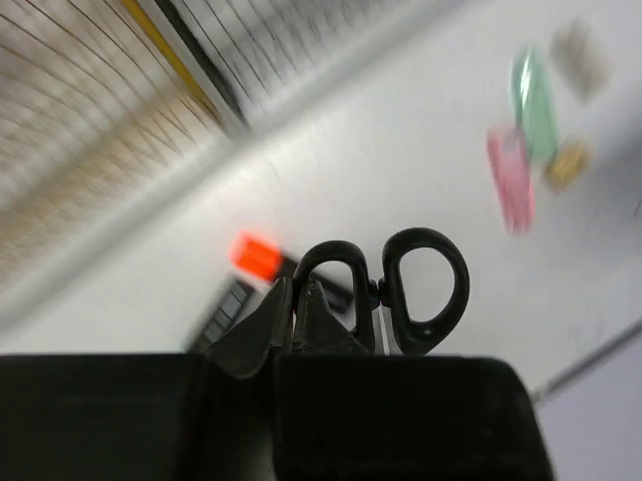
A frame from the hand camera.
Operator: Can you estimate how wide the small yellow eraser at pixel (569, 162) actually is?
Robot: 2.5 cm.
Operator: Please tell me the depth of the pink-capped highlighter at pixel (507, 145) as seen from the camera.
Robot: 31.4 cm.
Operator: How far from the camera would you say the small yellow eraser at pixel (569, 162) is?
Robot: 31.9 cm.
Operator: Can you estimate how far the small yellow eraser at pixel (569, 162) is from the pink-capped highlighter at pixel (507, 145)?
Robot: 5.6 cm.
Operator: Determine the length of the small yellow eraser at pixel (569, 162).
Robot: 4.2 cm.
